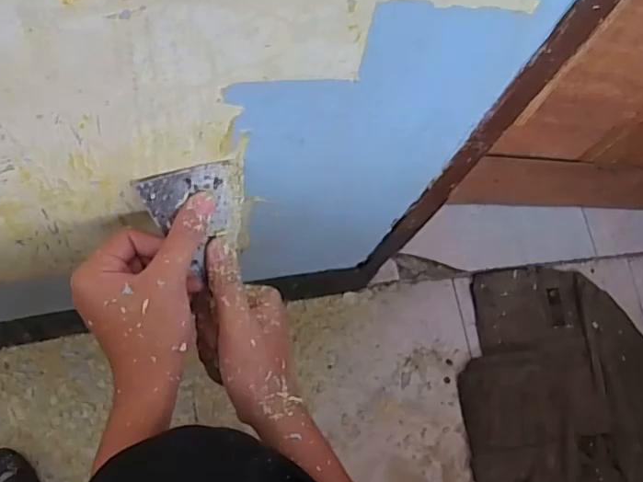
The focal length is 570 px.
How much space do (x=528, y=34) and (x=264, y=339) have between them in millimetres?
269

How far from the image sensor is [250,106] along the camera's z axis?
1.051 ft

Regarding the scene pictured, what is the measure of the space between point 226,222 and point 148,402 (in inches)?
5.25

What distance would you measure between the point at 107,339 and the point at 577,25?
364 mm

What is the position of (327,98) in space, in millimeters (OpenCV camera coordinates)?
(6, -86, 335)

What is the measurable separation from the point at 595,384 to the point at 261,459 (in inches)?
30.32

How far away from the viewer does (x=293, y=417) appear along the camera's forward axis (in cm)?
38.7

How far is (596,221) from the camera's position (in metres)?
0.95

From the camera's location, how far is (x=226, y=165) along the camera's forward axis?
37.1 cm

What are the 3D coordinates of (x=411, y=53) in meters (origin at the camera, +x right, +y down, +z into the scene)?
(0.054, -0.107, 0.307)

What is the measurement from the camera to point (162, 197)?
369 millimetres

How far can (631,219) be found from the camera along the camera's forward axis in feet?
3.20

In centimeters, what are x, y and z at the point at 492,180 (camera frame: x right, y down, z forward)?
(25.0, -9.3, 79.7)

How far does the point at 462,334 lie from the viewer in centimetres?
81.0

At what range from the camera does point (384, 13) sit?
0.27 meters

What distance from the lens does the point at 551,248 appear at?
901mm
